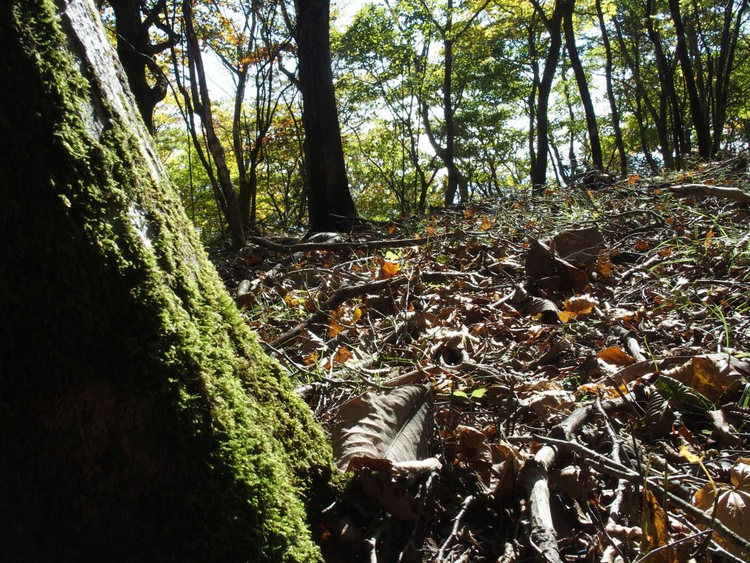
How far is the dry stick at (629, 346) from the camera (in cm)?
208.8
